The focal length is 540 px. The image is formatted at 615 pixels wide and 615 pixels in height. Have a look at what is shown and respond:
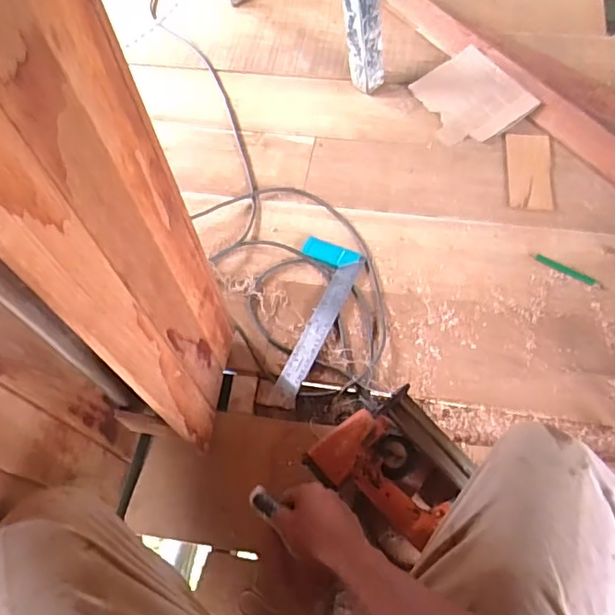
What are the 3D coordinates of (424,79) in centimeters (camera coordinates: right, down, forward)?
(23.7, -46.3, 109.6)

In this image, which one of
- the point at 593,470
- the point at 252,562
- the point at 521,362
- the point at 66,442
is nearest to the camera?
the point at 593,470

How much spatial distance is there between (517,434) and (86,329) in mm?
422

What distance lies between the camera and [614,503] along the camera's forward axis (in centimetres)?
50.7

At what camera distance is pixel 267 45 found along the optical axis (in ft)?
3.906

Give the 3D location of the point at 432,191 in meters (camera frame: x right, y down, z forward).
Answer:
(0.230, -0.214, 0.995)

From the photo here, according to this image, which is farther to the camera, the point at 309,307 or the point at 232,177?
the point at 232,177

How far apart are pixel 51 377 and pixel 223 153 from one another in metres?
0.629

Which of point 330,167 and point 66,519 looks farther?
point 330,167

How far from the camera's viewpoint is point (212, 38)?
120.0 cm

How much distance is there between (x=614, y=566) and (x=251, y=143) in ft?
2.986

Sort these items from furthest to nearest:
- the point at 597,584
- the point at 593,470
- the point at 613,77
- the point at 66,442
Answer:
the point at 613,77, the point at 66,442, the point at 593,470, the point at 597,584

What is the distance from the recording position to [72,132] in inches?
15.12

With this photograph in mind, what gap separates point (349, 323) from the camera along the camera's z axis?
0.892 meters

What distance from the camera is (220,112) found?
1121mm

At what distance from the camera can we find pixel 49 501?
505mm

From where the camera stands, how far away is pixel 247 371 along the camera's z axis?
2.886 ft

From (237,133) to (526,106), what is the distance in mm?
560

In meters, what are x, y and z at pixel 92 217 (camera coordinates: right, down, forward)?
(-0.167, -0.070, 0.422)

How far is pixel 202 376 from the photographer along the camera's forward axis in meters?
0.752

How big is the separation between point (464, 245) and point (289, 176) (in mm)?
355

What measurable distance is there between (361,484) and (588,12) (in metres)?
1.061

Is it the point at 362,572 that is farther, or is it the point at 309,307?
the point at 309,307
